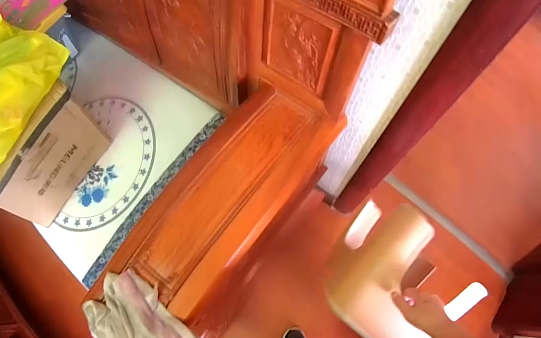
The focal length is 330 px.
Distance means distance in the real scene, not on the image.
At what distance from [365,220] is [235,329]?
70.9cm

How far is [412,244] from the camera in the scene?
19.24 inches

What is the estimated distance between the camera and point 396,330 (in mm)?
505

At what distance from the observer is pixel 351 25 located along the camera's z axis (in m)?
0.414

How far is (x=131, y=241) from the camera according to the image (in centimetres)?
55.1

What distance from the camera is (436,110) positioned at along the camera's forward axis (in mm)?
525

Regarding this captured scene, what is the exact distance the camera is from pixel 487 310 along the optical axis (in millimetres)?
1106

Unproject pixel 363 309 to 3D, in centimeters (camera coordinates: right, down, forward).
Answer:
(16.2, 24.5, 51.3)

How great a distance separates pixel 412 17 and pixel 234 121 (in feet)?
1.239

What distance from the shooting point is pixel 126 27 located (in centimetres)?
85.0

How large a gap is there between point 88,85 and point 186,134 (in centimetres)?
58.3

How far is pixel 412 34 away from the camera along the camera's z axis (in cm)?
45.3

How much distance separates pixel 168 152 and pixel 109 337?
3.067ft

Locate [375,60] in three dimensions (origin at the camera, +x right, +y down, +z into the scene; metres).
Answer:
(0.185, -0.205, 0.552)

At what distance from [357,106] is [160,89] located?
0.768m

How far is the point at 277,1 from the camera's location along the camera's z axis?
47.3cm

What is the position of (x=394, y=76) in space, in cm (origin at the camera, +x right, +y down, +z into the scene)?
(22.1, -17.7, 55.0)

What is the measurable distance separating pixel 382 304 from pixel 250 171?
33.9cm

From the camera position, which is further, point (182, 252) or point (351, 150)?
point (351, 150)
